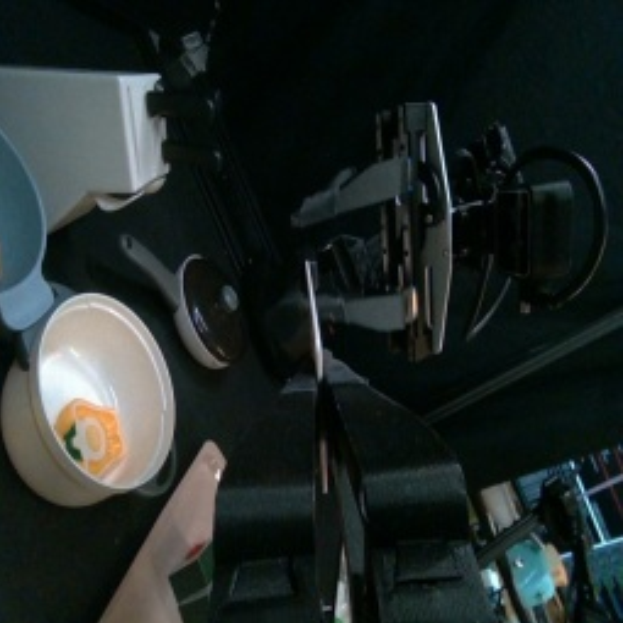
<question>Let me know the depth of pixel [103, 84]. Roughly is fine. Say it as you would aloud.</question>
<answer>thirty centimetres</answer>
<question>Say how far pixel [394, 504] is from pixel [443, 506]. Roughly is fine. Say it as you would aloud.</question>
<answer>one centimetre</answer>
<question>Is pixel [443, 506] at less than 5 centimetres from the camera?</question>
<answer>no</answer>
<question>Given 17 centimetres, is pixel [394, 504] nearer the camera than that?</question>
<answer>yes</answer>
<question>What's the z-distance of pixel [418, 543] from the camera? Roughly is fine. Say it as you would aloud.</question>
<answer>seven centimetres</answer>
<question>What is the distance between the camera and pixel [445, 524]? Roughly is fine. Say it as you would aloud.</question>
<answer>seven centimetres</answer>
<question>How far is pixel [103, 84] from pixel [282, 516]? Roughly is fine. Say it as you would aloud.</question>
<answer>thirty-three centimetres</answer>
<question>What depth does the camera see pixel [282, 516] at? Roughly is fine. Say it as you would aloud.</question>
<answer>seven centimetres</answer>
